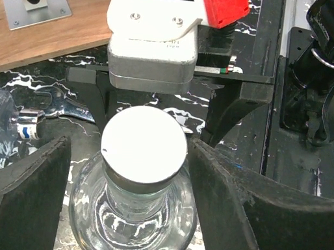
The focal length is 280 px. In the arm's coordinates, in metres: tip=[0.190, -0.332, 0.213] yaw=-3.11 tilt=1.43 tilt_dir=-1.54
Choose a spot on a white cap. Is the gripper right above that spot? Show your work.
White cap: pixel (144, 141)
Where the gripper would land: (128, 143)
Gap right in the picture ≈ 0.005 m
Gap up in the picture ≈ -0.016 m
Picture right, in the arm's axes = (cos(yaw), sin(yaw)) = (cos(-3.11), sin(-3.11)) = (-1.000, -0.032)
Picture up, in the arm's axes = (-sin(yaw), cos(yaw)) = (0.032, -1.000)
Move = gap right × picture right + gap up × picture up = 0.005 × (-1.000, -0.032) + (-0.016) × (0.032, -1.000) = (-0.006, 0.016) m
Goal = tip + move = (0.190, -0.332) + (-0.006, 0.016) = (0.184, -0.316) m
Length of the move = √((-0.006)² + 0.016²) = 0.017 m
Lined up (within 0.02 m)? 0.017 < 0.02, so yes
